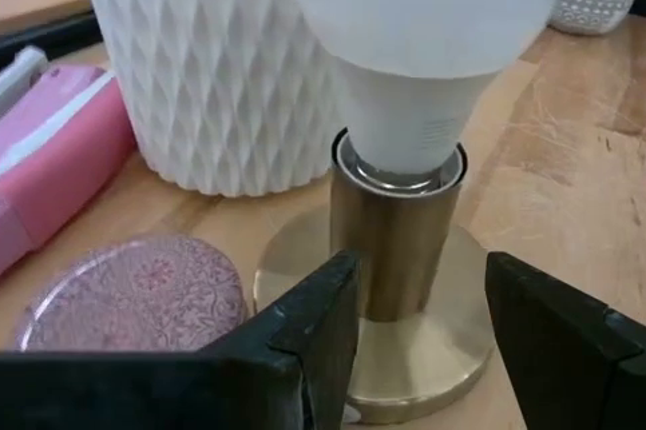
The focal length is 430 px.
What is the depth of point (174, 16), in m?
0.150
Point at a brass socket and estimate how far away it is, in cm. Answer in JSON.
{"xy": [395, 235], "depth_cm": 12.2}
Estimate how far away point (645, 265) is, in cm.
20.5
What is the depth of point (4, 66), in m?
0.282
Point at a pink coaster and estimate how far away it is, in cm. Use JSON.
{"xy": [129, 310], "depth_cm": 12.3}
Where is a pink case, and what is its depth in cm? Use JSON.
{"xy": [34, 150], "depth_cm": 18.1}
